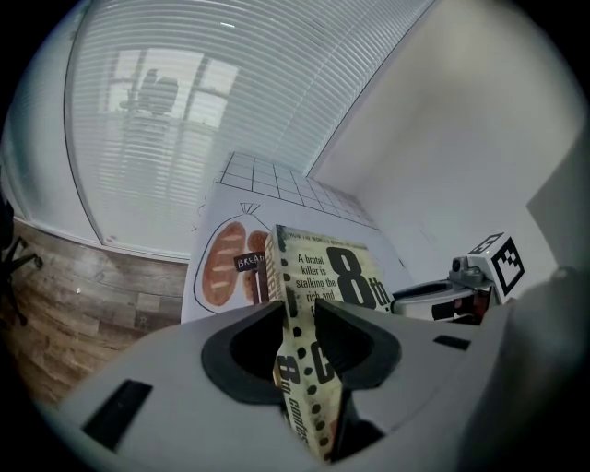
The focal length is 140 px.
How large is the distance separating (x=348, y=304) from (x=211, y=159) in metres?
0.53

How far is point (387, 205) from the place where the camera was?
0.52m

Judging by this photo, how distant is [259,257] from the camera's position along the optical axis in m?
0.19

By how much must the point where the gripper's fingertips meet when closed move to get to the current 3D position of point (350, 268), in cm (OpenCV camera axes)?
(5.2, -1.5, 3.5)

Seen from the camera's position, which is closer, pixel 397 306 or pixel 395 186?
pixel 397 306

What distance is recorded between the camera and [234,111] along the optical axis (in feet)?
1.01

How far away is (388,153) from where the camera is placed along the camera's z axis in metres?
0.50

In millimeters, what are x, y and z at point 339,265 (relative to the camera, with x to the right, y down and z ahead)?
(46, 33, 140)

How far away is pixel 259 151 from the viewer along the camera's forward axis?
42.1 centimetres

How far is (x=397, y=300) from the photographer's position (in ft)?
0.47

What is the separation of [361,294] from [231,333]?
0.429ft

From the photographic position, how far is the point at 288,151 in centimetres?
44.6

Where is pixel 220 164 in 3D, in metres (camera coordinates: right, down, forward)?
(-0.256, -0.239, 0.412)

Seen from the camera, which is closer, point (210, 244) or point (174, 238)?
point (210, 244)

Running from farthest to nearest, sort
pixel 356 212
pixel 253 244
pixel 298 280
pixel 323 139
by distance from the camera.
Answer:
1. pixel 356 212
2. pixel 323 139
3. pixel 253 244
4. pixel 298 280

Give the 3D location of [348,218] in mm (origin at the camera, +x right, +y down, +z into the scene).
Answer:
(177, -51, 445)

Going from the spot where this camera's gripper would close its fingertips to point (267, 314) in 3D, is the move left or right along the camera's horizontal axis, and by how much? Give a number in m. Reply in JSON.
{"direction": "left", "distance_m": 0.025}

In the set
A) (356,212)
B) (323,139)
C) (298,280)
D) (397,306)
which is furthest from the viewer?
(356,212)

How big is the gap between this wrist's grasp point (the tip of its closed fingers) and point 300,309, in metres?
0.01

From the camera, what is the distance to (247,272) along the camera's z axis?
16.7cm

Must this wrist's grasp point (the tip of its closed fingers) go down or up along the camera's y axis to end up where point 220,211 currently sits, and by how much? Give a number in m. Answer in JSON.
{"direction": "up", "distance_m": 0.091}

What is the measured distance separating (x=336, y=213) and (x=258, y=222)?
274 millimetres

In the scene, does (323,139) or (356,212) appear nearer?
(323,139)

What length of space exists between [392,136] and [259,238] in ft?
2.18

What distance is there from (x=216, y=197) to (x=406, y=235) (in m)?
0.60

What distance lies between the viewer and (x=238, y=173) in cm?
30.9

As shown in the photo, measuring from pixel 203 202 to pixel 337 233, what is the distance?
1.696 ft
